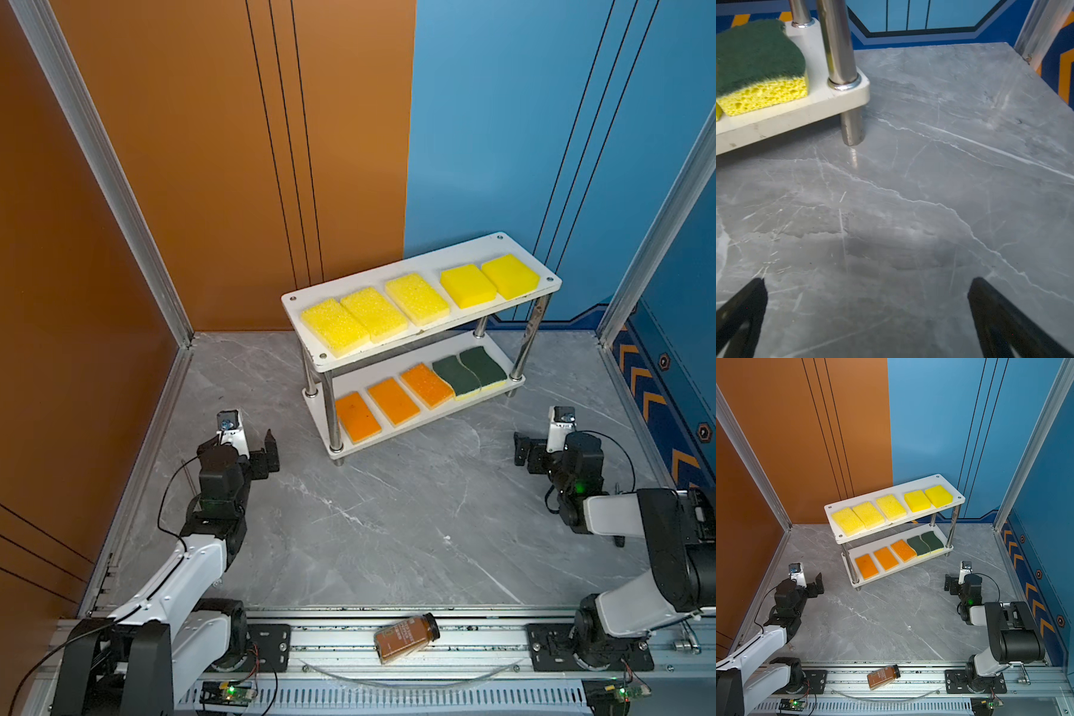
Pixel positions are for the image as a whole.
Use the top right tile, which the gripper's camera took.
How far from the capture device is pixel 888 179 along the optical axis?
0.659ft

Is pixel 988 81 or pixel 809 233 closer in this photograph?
pixel 809 233

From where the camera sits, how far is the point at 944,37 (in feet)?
1.287

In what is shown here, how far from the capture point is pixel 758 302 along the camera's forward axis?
0.084 meters

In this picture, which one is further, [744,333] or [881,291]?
[881,291]

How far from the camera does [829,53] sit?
0.153 meters

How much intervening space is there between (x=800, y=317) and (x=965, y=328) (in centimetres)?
11.0

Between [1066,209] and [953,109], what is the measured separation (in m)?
0.150

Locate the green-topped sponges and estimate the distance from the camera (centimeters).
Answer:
[755,53], 14.7 centimeters

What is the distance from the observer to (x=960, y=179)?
206mm

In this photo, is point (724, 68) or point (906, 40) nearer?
point (724, 68)

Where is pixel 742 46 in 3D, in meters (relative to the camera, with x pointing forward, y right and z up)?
(0.153, -0.129, 0.104)

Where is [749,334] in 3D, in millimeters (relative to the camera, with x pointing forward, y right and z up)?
(78, -61, -60)

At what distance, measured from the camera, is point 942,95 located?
0.933 ft

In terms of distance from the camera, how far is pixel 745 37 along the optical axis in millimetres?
164

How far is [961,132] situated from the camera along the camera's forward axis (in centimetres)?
24.4

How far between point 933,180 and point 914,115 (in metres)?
0.095

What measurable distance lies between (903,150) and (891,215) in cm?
7.5
